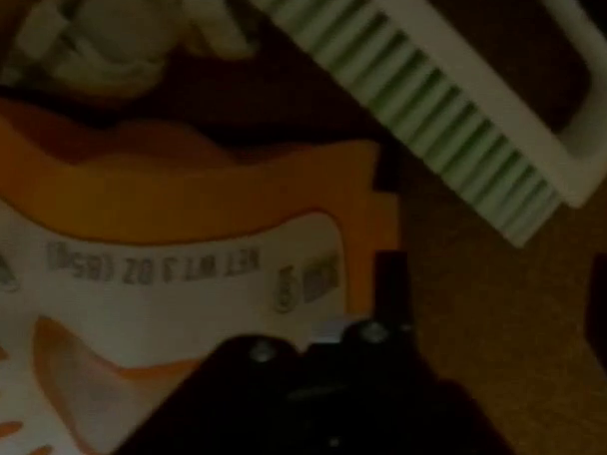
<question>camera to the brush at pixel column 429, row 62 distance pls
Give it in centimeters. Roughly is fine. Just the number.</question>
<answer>17</answer>
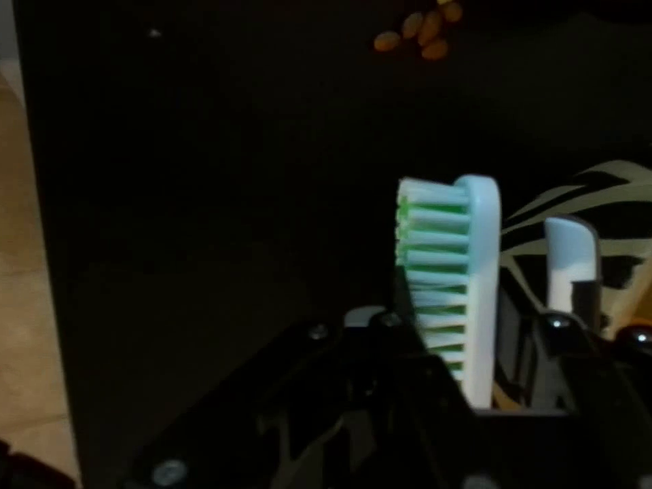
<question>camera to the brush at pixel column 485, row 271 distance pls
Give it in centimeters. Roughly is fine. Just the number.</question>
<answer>15</answer>
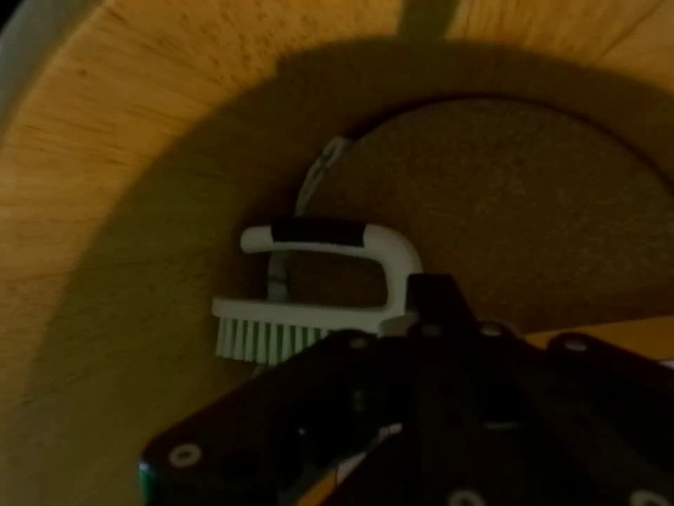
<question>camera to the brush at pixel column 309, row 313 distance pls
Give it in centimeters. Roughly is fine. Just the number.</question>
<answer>22</answer>
